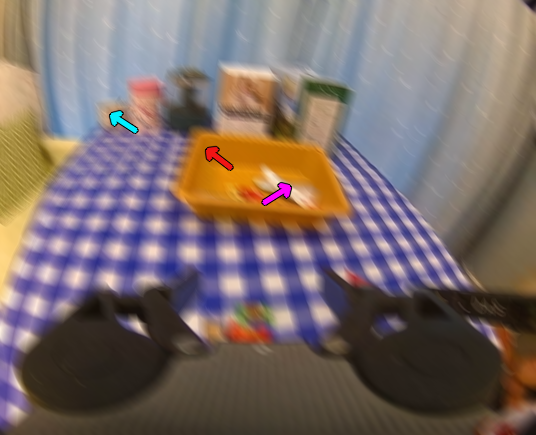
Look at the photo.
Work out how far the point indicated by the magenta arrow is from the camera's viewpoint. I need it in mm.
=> 454 mm.
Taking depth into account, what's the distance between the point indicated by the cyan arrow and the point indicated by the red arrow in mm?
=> 331 mm.
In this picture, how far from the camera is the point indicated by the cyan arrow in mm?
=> 553 mm.
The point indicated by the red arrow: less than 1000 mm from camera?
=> Yes.
